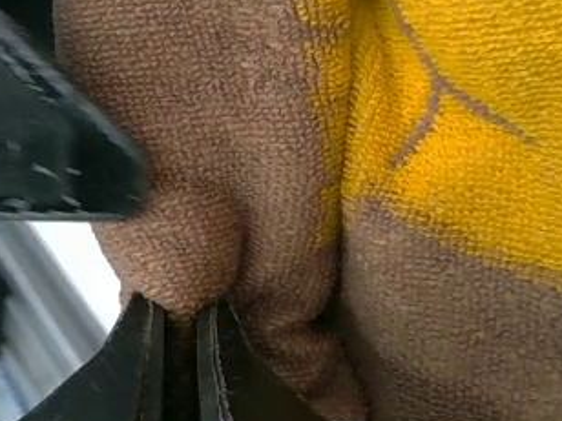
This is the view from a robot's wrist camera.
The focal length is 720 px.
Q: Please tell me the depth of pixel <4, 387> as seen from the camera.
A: ~35.8 cm
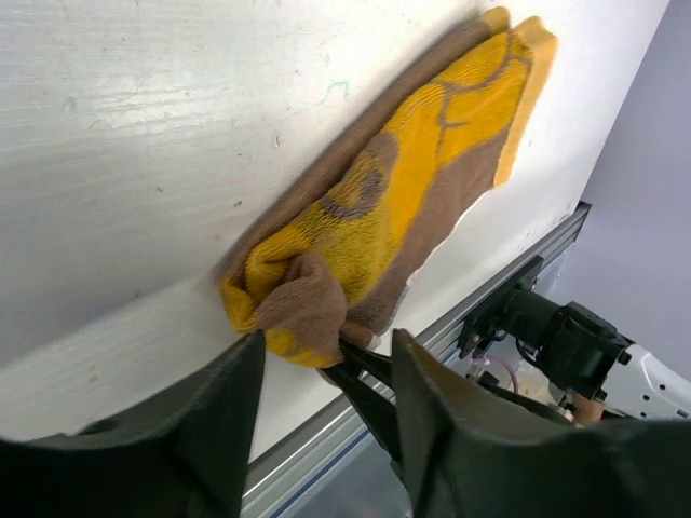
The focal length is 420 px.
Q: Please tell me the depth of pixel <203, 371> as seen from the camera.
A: ~10.2 cm
